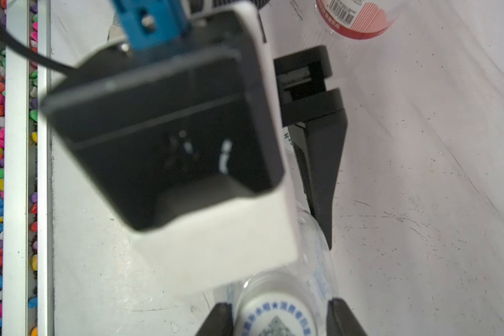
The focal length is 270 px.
Is the white-wrapped bottle at pixel (x=278, y=301) outside the sphere of radius 0.7 inches centered on the gripper fingertips?
Options: Yes | No
Answer: No
In the wrist camera's frame, what's the left/right, up/down and forward/back translation from the white bottle cap at pixel (x=276, y=332) to the white-wrapped bottle at pixel (x=278, y=301)? Use inches.
Answer: 0.0 inches to the right, then 0.4 inches up, then 0.0 inches back
